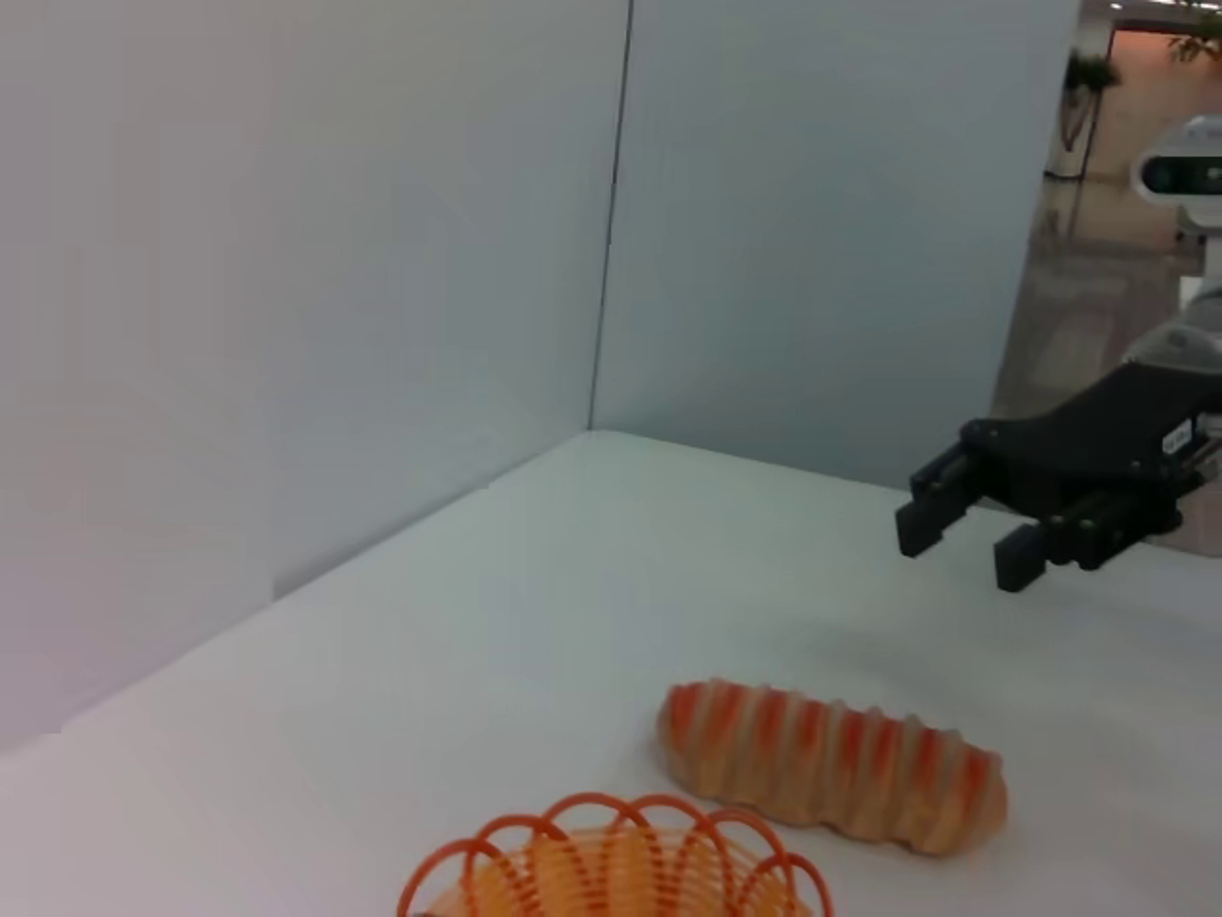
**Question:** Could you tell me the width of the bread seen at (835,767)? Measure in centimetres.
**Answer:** roughly 4.7 centimetres

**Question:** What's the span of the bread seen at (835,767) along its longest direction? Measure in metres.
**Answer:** roughly 0.139 metres

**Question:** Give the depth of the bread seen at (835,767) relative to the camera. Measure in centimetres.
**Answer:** roughly 45.3 centimetres

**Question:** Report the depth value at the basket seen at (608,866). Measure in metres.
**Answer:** roughly 0.385 metres

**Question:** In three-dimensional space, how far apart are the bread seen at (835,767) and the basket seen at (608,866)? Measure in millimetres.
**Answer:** roughly 113 millimetres

